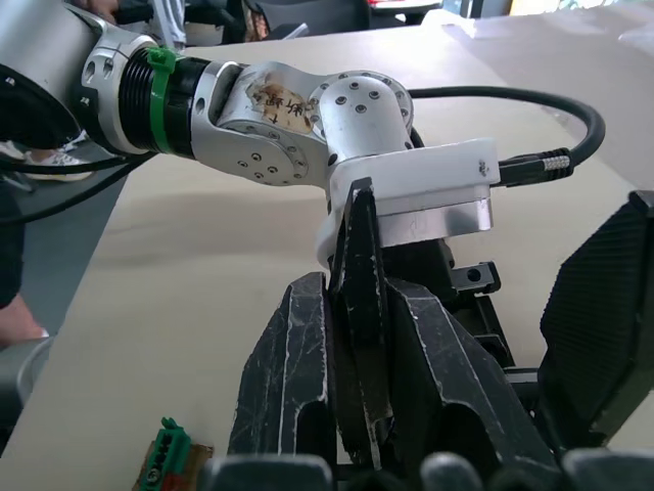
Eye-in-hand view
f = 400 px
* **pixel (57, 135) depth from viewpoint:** 22 cm
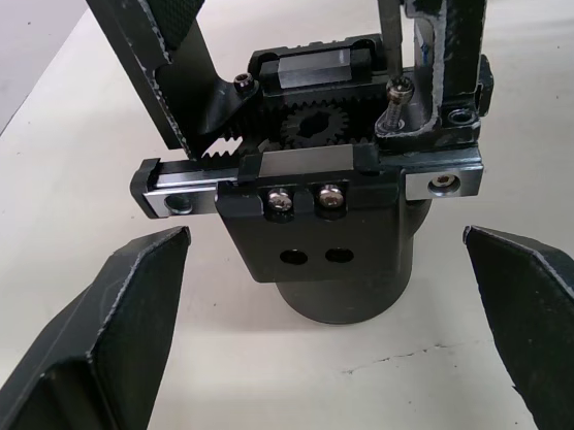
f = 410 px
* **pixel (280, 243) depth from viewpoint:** 8 cm
